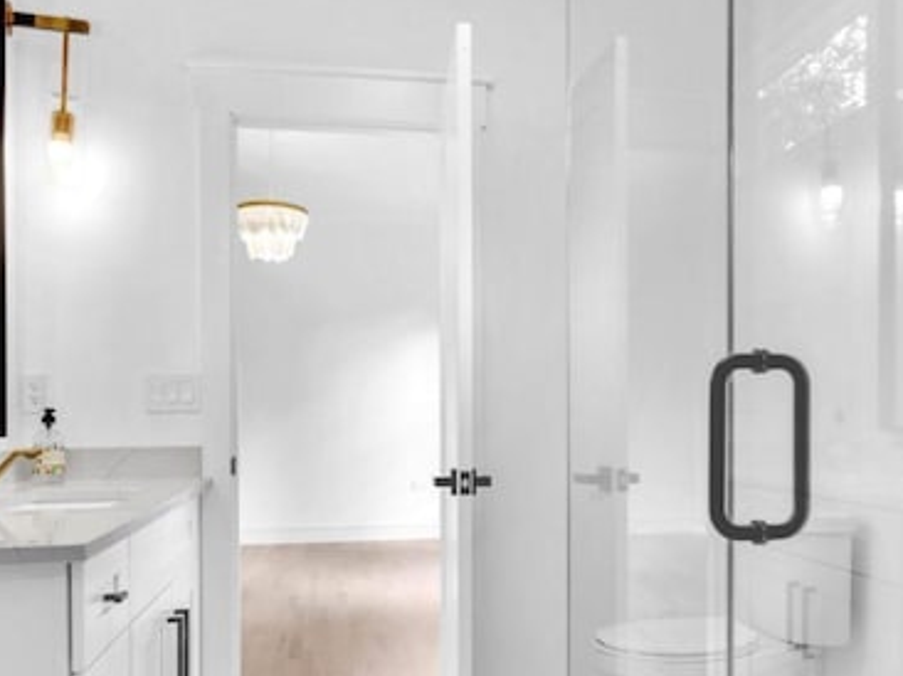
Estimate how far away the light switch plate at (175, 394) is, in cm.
246.5
